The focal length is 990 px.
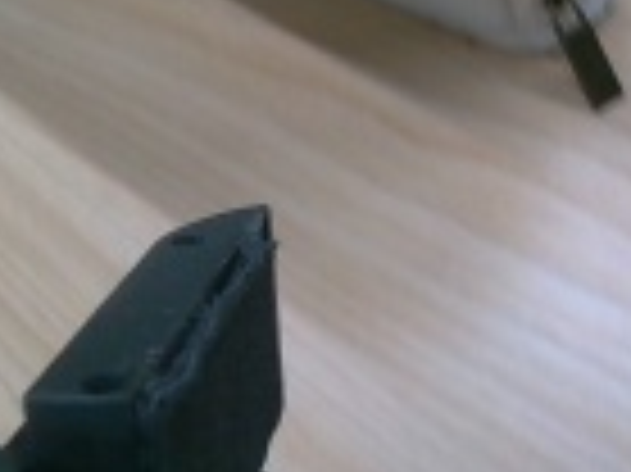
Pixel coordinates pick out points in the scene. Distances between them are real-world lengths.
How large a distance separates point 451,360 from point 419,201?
4.3cm

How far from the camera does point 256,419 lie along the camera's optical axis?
9.1cm

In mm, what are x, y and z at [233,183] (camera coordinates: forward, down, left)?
(248, -13, 19)

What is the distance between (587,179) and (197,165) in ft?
0.316

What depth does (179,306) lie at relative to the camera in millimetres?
83

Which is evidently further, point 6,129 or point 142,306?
point 6,129

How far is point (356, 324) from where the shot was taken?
8.58 inches

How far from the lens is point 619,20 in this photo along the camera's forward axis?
256 mm

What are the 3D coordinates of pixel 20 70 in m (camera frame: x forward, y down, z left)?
(0.286, -0.046, 0.078)

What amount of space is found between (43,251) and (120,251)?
19 millimetres

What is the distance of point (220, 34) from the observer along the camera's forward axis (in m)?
0.280

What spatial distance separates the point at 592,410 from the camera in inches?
7.68

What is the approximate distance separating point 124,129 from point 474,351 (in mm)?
113

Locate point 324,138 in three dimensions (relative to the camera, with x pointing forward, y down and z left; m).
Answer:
(0.251, -0.025, -0.003)

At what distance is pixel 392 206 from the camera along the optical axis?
0.768ft

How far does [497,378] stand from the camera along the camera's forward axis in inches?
8.01

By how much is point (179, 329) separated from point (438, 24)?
202mm

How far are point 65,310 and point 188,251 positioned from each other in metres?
0.150

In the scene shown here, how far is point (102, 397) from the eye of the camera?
0.233 feet
